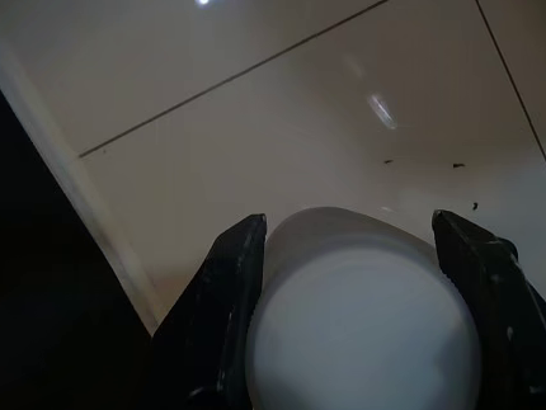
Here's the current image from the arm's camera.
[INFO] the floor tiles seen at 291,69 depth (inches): 25.8
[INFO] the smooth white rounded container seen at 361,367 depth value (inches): 3.0
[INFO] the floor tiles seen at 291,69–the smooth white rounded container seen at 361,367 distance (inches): 24.1
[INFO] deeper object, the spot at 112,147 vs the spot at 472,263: spot at 112,147
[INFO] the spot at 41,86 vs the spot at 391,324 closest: spot at 391,324
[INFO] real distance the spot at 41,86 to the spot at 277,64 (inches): 11.2
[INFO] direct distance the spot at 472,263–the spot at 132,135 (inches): 24.0
